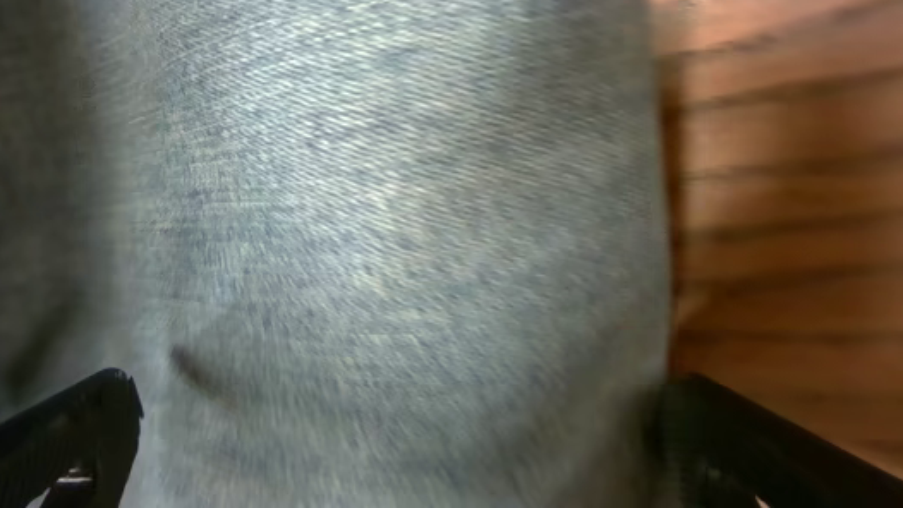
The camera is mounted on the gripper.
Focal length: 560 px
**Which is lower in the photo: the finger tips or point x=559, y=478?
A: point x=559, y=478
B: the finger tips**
A

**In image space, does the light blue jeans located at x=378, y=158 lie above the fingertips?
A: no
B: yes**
B

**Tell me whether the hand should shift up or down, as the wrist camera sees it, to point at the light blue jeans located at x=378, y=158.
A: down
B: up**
B

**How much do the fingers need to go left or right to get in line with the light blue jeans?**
left by 0.003 metres

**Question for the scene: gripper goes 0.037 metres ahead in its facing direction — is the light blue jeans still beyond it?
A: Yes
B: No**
B

